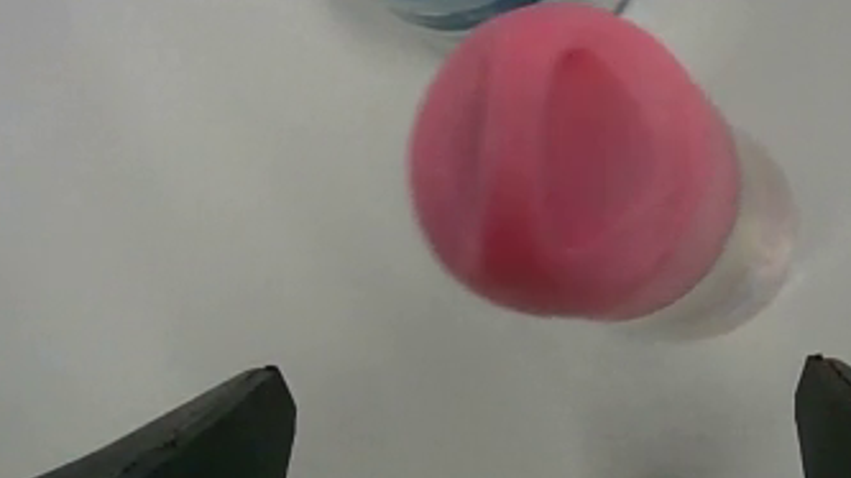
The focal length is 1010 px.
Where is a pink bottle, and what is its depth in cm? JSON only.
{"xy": [586, 185], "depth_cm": 12.3}
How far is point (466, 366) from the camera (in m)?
0.263
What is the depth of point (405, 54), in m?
0.275
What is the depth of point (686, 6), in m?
0.254
